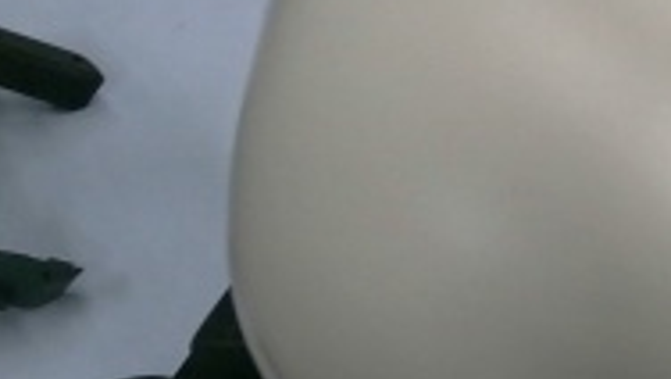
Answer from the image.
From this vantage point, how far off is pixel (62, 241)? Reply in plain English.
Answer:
It's 0.310 meters away.
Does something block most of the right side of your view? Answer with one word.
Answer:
Yes
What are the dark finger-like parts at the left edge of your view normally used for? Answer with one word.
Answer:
Gripping
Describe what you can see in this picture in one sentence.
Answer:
A smooth, cream-coloured object with a curved edge fills most of the view, with a pale bluish-white surface behind it and dark pointed pieces at the left and bottom.
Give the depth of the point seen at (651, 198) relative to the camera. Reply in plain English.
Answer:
That's 0.054 meters.
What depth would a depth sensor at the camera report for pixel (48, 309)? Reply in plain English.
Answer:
I'd estimate 0.296 meters.
